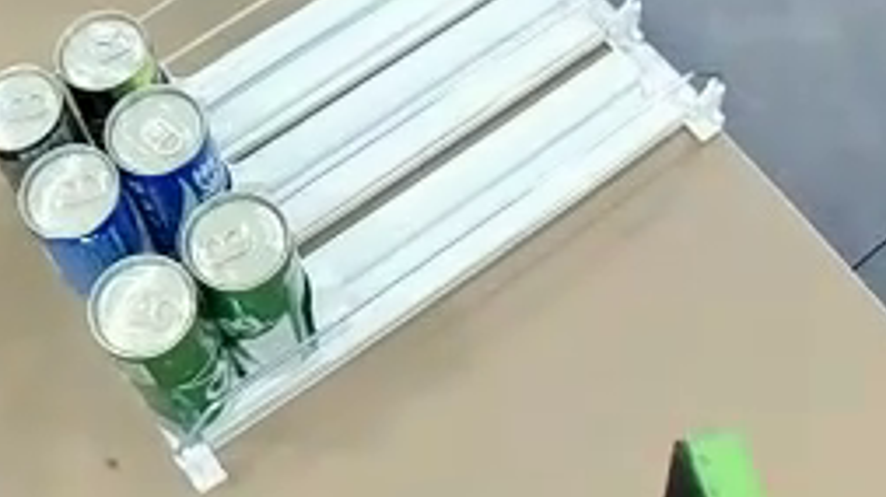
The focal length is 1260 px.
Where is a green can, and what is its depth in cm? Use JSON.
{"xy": [239, 250], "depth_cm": 59.0}
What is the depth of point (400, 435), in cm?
67.7
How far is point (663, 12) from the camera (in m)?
1.847
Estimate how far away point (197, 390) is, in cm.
62.7
